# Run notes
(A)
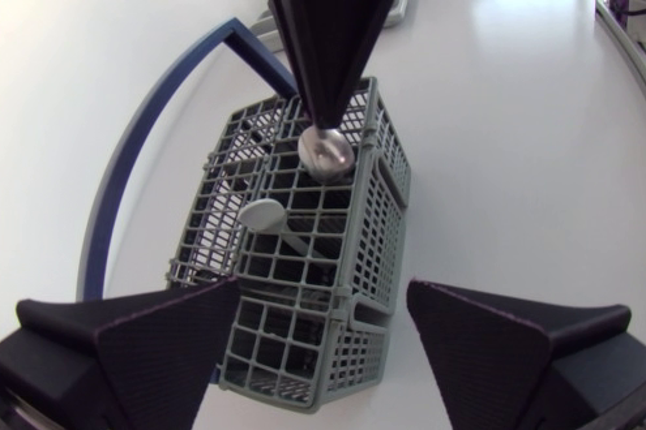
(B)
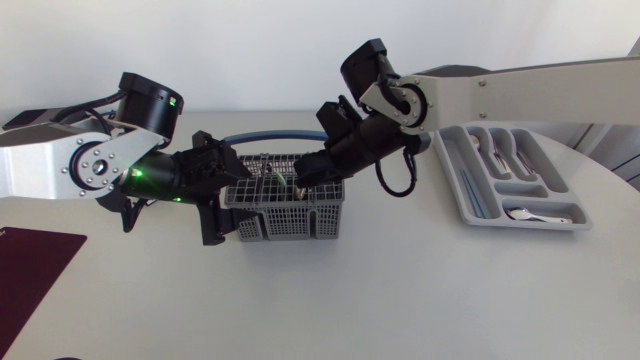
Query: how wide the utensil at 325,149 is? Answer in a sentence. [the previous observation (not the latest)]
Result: To fit around the utensil at 325,149, the fingers should spread 2.7 centimeters.
